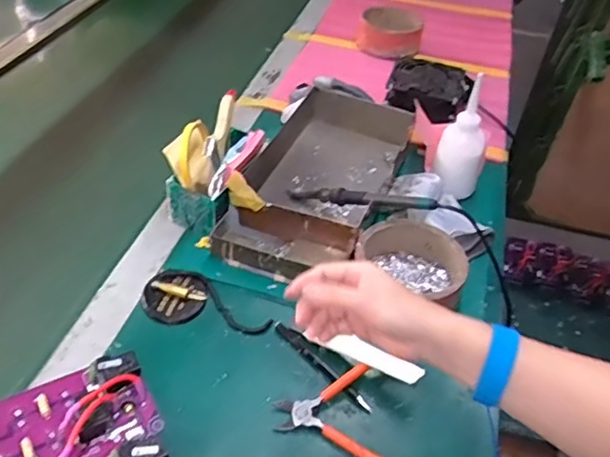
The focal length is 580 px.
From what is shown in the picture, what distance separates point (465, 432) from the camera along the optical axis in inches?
21.26

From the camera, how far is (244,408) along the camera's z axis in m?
0.554

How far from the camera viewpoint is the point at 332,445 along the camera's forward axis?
1.728 feet

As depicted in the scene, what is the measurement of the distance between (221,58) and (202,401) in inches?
27.44

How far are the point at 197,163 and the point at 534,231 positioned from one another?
1.057m

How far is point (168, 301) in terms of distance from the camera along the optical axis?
0.627m

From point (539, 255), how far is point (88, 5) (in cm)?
116.7

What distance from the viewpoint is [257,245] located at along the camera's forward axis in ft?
2.297

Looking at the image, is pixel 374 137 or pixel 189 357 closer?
pixel 189 357

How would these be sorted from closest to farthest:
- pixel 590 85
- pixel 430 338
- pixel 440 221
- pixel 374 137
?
pixel 430 338
pixel 440 221
pixel 374 137
pixel 590 85

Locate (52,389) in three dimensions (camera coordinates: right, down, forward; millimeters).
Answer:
(-212, 135, 484)

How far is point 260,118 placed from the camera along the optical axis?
92.5 centimetres

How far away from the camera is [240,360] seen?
1.950ft

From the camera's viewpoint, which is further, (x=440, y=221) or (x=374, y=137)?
(x=374, y=137)

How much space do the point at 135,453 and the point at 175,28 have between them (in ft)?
2.964

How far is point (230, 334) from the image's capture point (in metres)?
0.617

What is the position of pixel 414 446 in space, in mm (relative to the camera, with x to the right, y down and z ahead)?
(102, 203, 538)

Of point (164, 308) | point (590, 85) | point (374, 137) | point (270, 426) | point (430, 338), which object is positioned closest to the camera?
point (430, 338)

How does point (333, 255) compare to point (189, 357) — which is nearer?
point (189, 357)

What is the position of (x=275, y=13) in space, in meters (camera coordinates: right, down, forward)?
(-0.062, -0.446, 1.193)

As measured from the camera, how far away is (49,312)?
2.294 feet

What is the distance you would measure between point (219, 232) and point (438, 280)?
0.881 feet

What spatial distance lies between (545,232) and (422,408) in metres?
1.016
